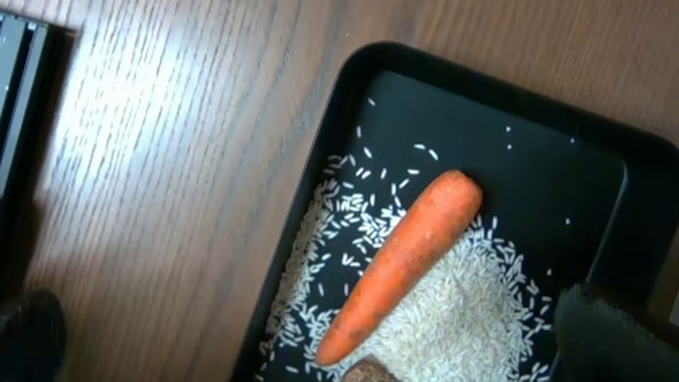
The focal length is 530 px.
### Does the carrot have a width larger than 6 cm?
Nope

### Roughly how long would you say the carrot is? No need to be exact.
14 cm.

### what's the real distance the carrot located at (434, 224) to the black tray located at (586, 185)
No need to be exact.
My estimate is 10 cm.

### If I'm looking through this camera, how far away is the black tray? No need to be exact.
About 30 cm.

